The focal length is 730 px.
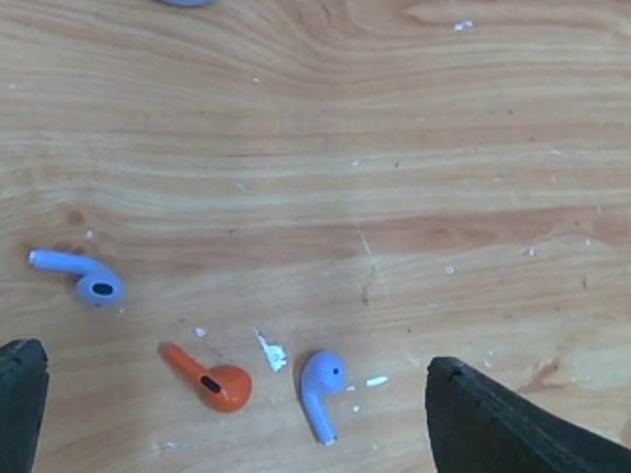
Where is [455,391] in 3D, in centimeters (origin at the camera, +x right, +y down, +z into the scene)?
(2.5, 2.7, 13.1)

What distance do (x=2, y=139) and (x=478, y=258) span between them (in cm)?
18.6

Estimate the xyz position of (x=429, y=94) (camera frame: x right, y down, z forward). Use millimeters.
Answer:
(45, -57, 305)

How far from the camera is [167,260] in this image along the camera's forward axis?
253 mm

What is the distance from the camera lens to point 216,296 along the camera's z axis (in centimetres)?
25.8

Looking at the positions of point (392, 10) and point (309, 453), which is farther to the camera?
point (392, 10)

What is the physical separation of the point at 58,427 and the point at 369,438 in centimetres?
11.3

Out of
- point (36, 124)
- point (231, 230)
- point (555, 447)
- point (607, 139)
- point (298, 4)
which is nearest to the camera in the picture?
point (555, 447)

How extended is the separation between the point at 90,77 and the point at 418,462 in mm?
186

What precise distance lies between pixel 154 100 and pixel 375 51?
0.093 m

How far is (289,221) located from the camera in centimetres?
27.3

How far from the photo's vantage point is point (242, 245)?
10.42 inches

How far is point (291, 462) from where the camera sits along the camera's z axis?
0.259 meters

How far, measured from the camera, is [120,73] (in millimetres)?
257

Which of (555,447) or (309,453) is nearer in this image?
(555,447)

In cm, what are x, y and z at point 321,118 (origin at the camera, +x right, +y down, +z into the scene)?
(0.2, -4.5, 28.5)

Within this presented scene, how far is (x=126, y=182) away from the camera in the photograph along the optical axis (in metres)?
0.252

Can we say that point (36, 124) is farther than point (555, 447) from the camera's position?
Yes

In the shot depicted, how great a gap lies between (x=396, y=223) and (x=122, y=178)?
10.6 cm

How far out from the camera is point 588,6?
34.5cm

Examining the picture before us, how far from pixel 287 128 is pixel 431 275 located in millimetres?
80

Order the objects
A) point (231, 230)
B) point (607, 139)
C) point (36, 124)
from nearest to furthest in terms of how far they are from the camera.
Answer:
point (36, 124) → point (231, 230) → point (607, 139)

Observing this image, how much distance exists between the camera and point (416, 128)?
0.985 ft
